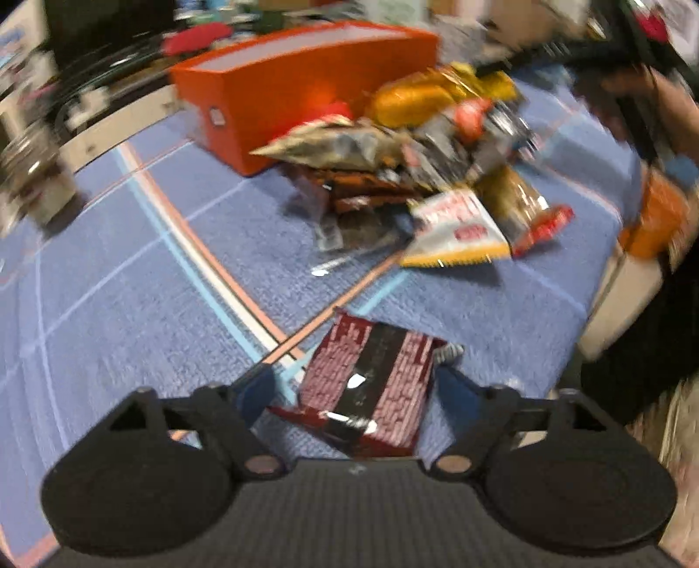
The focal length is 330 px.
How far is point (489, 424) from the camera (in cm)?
7.5
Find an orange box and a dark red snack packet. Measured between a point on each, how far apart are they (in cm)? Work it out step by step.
Orange box: at (239, 91), depth: about 20.2 cm
Dark red snack packet: at (365, 387), depth: about 13.5 cm
Offset in the image plane: about 21.5 cm
Depth offset = 20.2 - 13.5 = 6.7 cm
Distance = sqrt(offset in the image plane^2 + depth offset^2) = sqrt(21.5^2 + 6.7^2) = 22.5 cm
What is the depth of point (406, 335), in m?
0.152
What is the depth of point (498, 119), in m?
0.187
